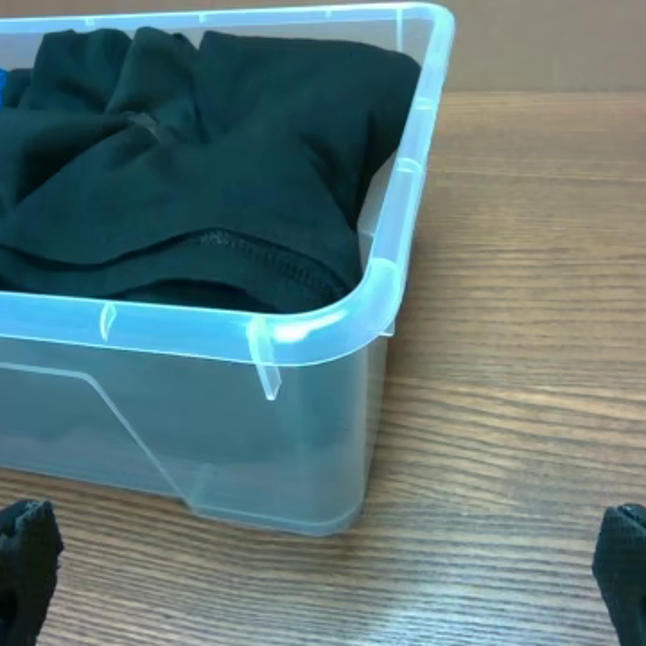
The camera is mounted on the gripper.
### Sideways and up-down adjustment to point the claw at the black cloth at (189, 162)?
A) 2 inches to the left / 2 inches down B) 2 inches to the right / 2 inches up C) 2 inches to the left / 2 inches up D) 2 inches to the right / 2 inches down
C)

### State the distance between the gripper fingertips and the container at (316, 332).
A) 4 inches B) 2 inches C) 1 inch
B)

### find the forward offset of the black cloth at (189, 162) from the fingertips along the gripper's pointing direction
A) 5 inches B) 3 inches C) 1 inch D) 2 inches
A)

